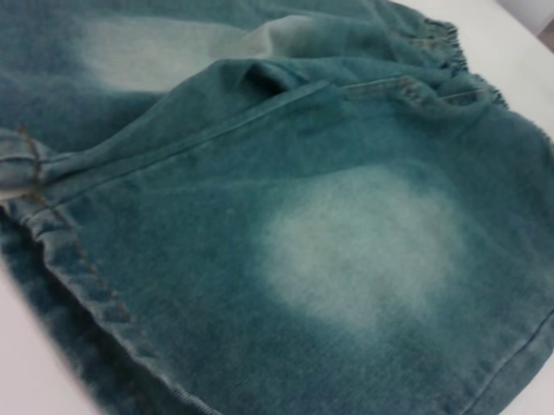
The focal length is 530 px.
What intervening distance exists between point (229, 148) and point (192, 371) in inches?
4.95

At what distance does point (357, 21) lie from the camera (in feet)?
1.365

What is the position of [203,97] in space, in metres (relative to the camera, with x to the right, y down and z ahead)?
(-0.034, -0.057, 0.264)

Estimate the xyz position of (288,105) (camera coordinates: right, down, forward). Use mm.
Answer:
(10, -63, 314)

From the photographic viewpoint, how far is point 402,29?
1.595ft

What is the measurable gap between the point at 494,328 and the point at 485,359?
2.8cm

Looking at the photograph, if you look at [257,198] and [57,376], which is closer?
[57,376]

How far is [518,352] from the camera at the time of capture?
0.947 ft

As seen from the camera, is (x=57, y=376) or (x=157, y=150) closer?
(x=57, y=376)

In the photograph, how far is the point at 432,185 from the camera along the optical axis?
1.171 feet

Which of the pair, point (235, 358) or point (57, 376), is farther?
point (235, 358)

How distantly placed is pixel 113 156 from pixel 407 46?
33.0 cm

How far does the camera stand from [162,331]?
0.197m

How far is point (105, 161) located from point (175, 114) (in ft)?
0.147

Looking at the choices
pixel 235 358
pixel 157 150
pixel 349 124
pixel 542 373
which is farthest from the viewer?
pixel 349 124

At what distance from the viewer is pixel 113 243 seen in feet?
0.684

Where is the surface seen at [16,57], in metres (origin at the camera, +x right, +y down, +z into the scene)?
(-0.126, -0.076, 0.262)

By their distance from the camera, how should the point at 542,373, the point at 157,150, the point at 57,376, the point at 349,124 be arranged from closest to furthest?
the point at 57,376, the point at 157,150, the point at 542,373, the point at 349,124

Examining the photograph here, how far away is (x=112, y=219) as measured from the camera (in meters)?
0.214

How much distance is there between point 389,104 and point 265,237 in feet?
0.610

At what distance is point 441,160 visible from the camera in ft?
1.255

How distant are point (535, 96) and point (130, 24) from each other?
47.9cm

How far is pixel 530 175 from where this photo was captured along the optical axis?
401mm
